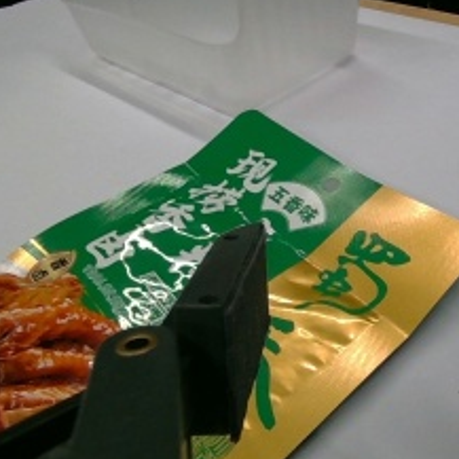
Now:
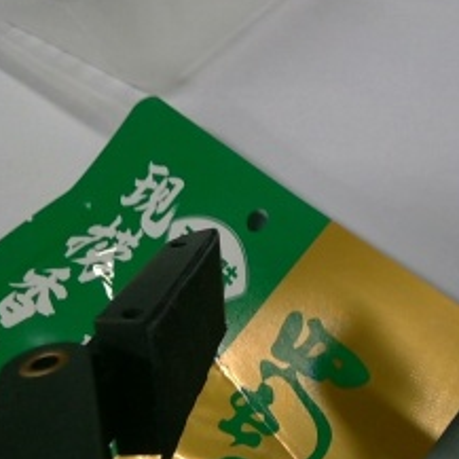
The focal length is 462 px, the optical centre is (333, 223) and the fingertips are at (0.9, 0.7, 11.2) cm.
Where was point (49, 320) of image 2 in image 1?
[182, 231]
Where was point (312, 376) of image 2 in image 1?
[373, 261]
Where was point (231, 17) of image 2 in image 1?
[298, 76]
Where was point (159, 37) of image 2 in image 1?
[257, 76]
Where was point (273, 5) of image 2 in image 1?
[323, 74]
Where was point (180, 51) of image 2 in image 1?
[265, 91]
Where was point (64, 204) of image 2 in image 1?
[182, 170]
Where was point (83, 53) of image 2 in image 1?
[182, 85]
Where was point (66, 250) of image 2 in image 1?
[189, 195]
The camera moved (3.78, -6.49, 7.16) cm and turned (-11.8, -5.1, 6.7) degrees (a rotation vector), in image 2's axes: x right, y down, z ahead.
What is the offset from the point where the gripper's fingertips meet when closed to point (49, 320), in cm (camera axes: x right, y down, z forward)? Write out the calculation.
Match in image 1: (182, 231)
Lens distortion: small
Without the rotation = (182, 231) rotated by (11.8, 5.1, -6.7) degrees = (221, 151)
Disparity in x = 221 - 49 = 172 px
Pixels from centre = 221 - 333 = -112 px
Depth = (focal length * move right - pixels from centre * move ahead) / disparity = (462 * 3.78 - (-112) * 7.16) / 172 = (1746.36 - (-801.92)) / 172 = 2548.28 / 172 = 14.8 cm
Right of the camera = (x - centre x) * depth / focal length = (49 - 333) * 14.8 / 462 = -9.1 cm
Down from the camera = (y - centre y) * depth / focal length = (320 - 223) * 14.8 / 462 = 3.1 cm
From the fingertips = (right, down, depth) - fingertips = (-9.1, 3.1, 14.8) - (0.9, 0.7, 11.2) = (-10.0, 2.4, 3.6) cm
Between the fingers? no
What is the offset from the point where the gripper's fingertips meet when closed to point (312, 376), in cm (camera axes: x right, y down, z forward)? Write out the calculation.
Match in image 1: (373, 261)
Lens distortion: small
Without the rotation = (373, 261) rotated by (11.8, 5.1, -6.7) degrees = (414, 158)
Disparity in y = 158 - 376 = -218 px
Pixels from centre = 158 - 223 = -65 px
Depth = (focal length * move down - pixels from centre * move ahead) / disparity = (462 * (-6.49) - (-65) * 7.16) / (-218) = (-2998.38 - (-465.4)) / (-218) = -2532.98 / (-218) = 11.6 cm
Right of the camera = (x - centre x) * depth / focal length = (312 - 333) * 11.6 / 462 = -0.5 cm
Down from the camera = (y - centre y) * depth / focal length = (376 - 223) * 11.6 / 462 = 3.8 cm
From the fingertips = (right, down, depth) - fingertips = (-0.5, 3.8, 11.6) - (0.9, 0.7, 11.2) = (-1.4, 3.1, 0.4) cm
Between the fingers? no
